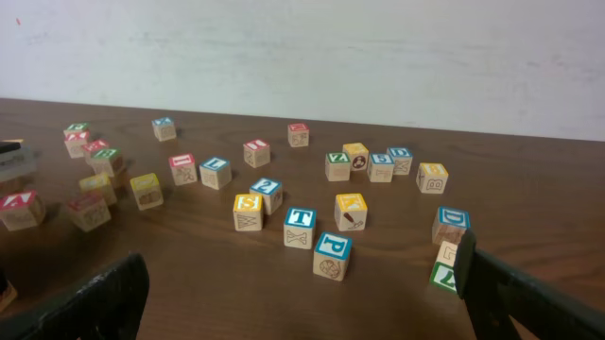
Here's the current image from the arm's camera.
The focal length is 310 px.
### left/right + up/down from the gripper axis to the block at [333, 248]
Right: 30 mm, then down: 112 mm.

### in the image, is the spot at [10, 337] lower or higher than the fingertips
Lower.

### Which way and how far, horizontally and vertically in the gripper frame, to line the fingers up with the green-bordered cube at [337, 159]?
Right: 49 mm, then down: 92 mm.

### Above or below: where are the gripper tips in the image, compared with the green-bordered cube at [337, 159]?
Below.

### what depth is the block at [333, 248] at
281 mm.

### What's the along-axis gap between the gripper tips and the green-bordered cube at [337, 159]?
318 mm.

